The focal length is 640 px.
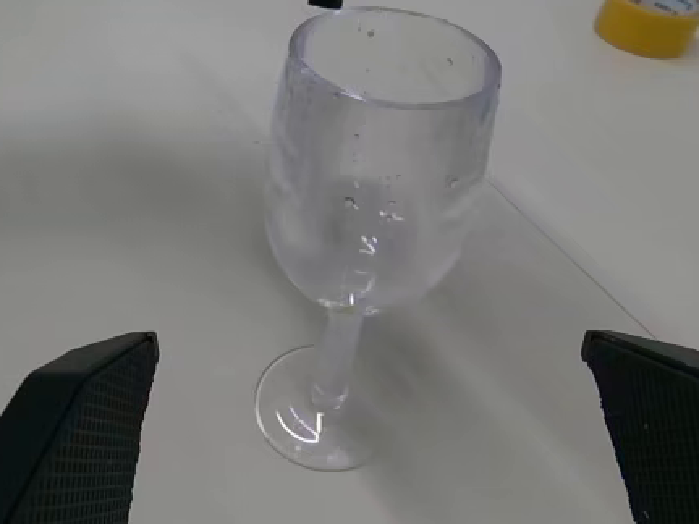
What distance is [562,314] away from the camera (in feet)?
1.170

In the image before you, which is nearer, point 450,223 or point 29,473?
point 29,473

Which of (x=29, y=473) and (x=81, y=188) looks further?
(x=81, y=188)

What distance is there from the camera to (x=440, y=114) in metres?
0.176

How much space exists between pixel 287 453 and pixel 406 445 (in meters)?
0.054

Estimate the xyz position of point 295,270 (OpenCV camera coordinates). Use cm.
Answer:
(-1.8, 0.3, 21.2)

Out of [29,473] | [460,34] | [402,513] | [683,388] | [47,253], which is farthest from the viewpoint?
[47,253]

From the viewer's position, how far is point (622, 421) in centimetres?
9.4

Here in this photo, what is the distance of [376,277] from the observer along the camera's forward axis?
205mm

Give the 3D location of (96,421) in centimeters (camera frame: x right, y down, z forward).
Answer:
(-3.0, 1.9, 7.4)

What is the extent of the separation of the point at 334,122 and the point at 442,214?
0.047 meters

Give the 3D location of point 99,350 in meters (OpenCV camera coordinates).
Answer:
(-0.035, 0.012, 0.087)

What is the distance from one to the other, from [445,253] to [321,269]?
41 mm

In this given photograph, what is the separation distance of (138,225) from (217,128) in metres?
0.109

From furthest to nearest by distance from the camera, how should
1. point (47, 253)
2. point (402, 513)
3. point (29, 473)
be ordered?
point (47, 253)
point (402, 513)
point (29, 473)

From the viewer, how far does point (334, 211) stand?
0.189 m

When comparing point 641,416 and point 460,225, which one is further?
point 460,225

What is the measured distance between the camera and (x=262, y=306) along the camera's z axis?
330 millimetres

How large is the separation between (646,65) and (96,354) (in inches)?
24.38

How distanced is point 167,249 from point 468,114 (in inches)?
8.52

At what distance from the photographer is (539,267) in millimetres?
381

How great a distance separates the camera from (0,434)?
64mm

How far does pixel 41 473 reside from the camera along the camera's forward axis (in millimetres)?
60
